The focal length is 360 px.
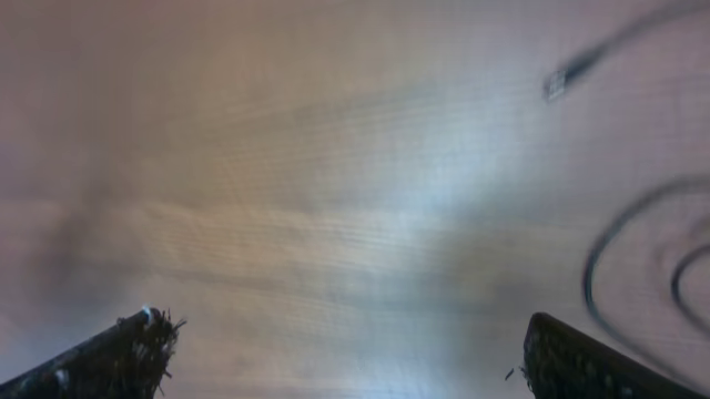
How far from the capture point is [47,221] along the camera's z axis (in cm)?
47.4

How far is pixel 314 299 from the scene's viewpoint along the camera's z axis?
35.6cm

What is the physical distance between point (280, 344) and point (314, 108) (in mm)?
242

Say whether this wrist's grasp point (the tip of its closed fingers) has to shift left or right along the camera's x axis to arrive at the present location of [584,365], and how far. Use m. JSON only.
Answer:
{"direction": "right", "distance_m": 0.048}

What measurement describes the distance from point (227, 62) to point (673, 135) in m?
0.405

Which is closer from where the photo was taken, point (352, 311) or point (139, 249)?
point (352, 311)

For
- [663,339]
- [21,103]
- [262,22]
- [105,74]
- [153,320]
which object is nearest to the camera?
[153,320]

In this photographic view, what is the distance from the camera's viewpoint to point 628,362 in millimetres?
67

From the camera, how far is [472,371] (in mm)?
311

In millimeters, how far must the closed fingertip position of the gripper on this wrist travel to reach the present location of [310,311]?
277

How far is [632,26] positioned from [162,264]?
50.3cm

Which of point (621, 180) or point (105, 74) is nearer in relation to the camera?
point (621, 180)

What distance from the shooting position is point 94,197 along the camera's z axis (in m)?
0.448

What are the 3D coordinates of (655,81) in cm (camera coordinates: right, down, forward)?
(23.0, -8.8, 27.0)

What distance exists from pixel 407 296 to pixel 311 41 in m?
0.263

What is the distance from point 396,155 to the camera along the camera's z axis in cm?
33.1

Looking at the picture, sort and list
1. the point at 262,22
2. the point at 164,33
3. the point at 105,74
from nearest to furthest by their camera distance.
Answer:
1. the point at 262,22
2. the point at 164,33
3. the point at 105,74

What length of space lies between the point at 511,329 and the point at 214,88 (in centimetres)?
37.7

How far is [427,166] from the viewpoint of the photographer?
0.322m

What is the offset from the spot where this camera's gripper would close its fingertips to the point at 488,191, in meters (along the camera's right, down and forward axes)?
(0.117, -0.041, 0.212)

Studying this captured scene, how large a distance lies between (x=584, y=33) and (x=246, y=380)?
1.478 ft

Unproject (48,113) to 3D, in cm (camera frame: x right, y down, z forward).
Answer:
(-40.3, -11.2, 47.3)

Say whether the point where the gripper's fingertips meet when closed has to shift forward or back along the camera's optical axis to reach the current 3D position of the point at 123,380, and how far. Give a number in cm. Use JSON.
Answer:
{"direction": "back", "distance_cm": 1.7}

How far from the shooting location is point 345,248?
0.346 m

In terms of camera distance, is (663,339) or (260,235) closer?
(663,339)

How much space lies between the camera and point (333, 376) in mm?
350

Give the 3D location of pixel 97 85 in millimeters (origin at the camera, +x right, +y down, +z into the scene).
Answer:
(-319, -140, 446)
